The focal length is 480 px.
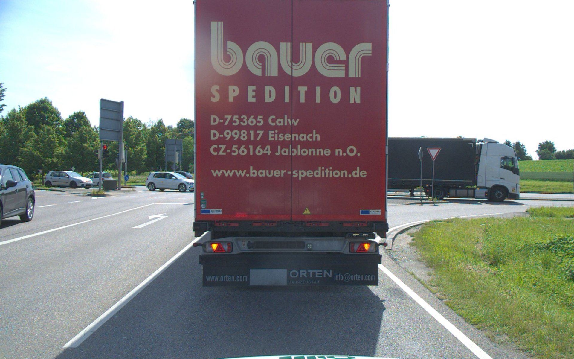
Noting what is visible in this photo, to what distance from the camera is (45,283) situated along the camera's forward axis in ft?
22.0

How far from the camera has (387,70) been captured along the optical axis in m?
6.29

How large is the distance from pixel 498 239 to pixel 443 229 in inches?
92.3

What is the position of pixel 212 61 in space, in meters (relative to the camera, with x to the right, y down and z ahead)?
(-1.03, -1.42, 6.25)

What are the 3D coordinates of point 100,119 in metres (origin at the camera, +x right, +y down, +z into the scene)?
(-13.54, -3.86, 34.27)

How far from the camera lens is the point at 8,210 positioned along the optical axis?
1284cm

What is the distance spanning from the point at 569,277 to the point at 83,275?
27.0 feet

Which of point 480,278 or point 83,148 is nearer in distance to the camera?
point 480,278

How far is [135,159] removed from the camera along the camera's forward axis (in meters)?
73.8

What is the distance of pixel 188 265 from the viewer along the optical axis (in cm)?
825

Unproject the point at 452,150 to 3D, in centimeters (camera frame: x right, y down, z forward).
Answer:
(960, -149, 2884)

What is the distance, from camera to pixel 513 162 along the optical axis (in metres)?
31.5

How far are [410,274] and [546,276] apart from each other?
2.36m

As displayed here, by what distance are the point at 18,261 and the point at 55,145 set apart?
240ft

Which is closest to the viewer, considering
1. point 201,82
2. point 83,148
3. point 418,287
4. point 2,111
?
point 201,82

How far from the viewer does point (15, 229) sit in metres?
13.0

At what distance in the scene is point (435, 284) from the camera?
7.18 meters

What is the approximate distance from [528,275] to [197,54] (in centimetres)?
649

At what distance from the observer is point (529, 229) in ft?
47.2

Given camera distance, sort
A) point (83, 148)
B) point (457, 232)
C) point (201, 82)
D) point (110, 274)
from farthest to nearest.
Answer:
point (83, 148)
point (457, 232)
point (110, 274)
point (201, 82)

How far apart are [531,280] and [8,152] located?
81145mm

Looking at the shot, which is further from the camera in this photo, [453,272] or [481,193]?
[481,193]

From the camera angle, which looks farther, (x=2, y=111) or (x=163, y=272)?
(x=2, y=111)
